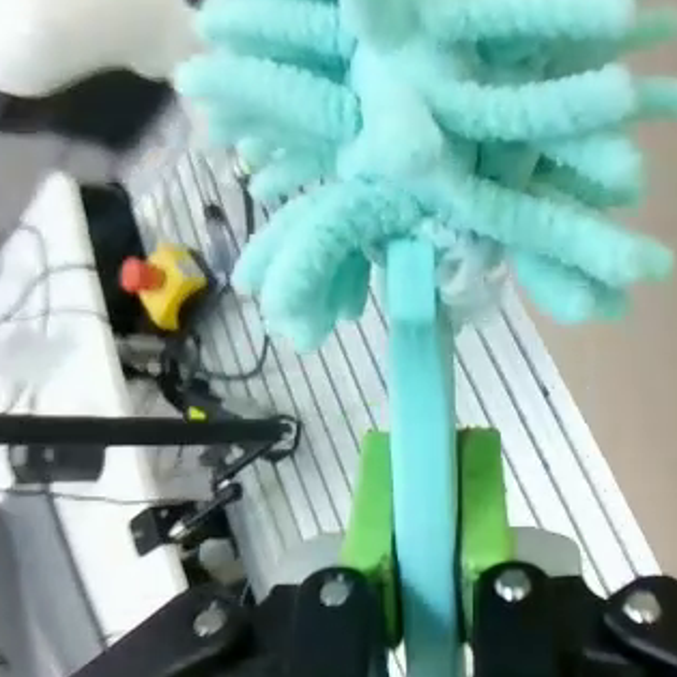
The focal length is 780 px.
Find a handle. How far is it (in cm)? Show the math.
Position in the image: (422, 381)
Opposite edges: (391, 506), (459, 502)
Span in pixels = sqrt((459 - 391)^2 + (506 - 502)^2) = 68 px
True span ≈ 1.0 cm
Distance from the camera = focal length * true span / span in pixels = 780 * 1.0 / 68 = 11.5 cm
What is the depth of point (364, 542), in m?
0.11
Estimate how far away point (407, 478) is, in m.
0.11
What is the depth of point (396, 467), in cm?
11.1
